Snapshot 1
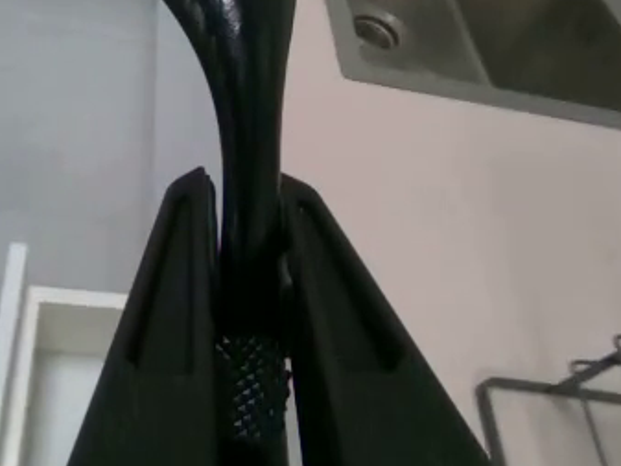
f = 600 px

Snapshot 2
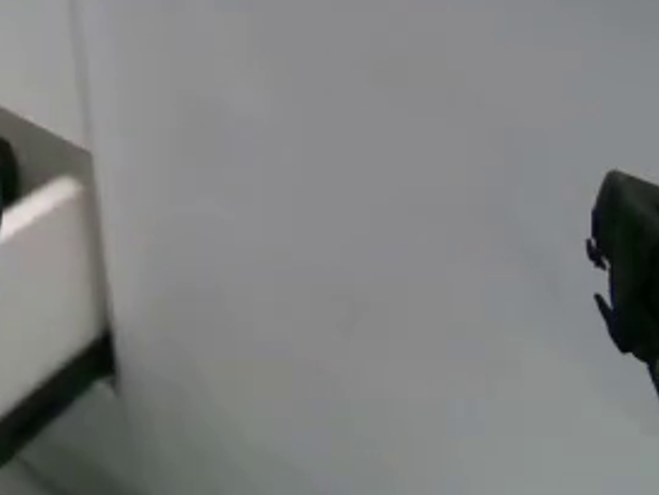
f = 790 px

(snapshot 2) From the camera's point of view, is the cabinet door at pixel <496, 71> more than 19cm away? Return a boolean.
true
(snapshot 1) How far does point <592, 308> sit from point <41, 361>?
about 58cm
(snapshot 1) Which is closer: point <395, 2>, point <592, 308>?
point <592, 308>
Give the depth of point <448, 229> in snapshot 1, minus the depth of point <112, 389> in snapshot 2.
-12cm
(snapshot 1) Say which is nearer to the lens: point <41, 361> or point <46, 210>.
point <41, 361>
